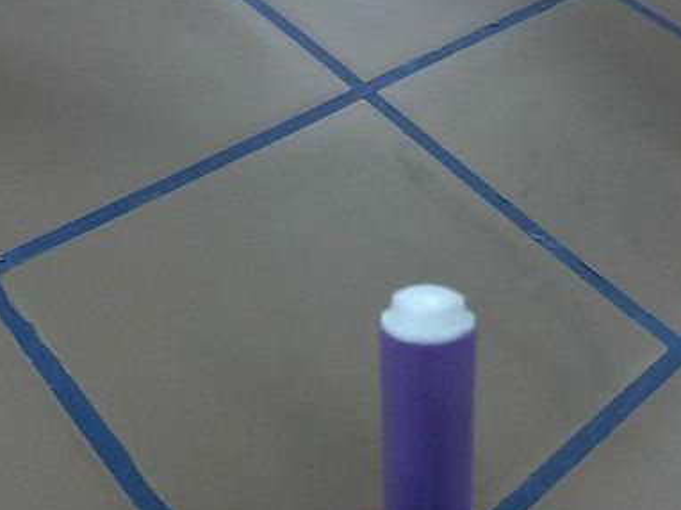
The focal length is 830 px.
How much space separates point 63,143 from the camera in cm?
45.3

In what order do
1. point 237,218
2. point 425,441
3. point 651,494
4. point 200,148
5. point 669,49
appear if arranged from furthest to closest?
point 669,49
point 200,148
point 237,218
point 651,494
point 425,441

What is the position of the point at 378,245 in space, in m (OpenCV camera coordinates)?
(0.020, -0.005, 0.428)

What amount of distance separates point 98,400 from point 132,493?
46mm

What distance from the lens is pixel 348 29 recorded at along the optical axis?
21.33 inches

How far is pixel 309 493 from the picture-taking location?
1.112 ft

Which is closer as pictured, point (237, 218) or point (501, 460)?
point (501, 460)

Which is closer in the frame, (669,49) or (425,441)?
(425,441)

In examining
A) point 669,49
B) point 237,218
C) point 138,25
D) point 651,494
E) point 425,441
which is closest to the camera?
point 425,441

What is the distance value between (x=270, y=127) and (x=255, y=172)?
36 millimetres

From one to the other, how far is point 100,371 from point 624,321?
0.252 meters

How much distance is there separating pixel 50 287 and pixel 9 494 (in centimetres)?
10.2

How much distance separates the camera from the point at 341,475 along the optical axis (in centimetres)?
34.5

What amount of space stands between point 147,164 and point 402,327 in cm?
34.3

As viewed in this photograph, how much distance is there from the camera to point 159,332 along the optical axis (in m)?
0.383

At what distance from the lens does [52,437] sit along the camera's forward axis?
345 mm

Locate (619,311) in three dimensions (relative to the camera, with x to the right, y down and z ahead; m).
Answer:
(0.141, 0.028, 0.416)

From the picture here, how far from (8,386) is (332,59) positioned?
0.908 feet

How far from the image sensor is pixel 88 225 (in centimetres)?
41.9

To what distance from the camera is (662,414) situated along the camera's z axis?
37.9cm

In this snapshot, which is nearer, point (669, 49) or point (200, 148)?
point (200, 148)

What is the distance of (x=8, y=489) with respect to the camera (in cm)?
32.9

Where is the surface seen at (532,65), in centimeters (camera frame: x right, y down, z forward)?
(12.4, -12.3, 53.8)
